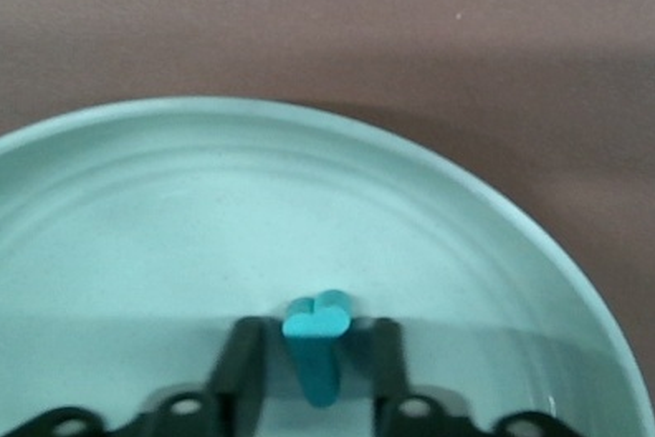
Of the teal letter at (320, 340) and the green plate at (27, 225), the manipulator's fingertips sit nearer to the teal letter.
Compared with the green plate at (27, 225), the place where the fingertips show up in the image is lower.
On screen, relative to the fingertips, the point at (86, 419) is lower.
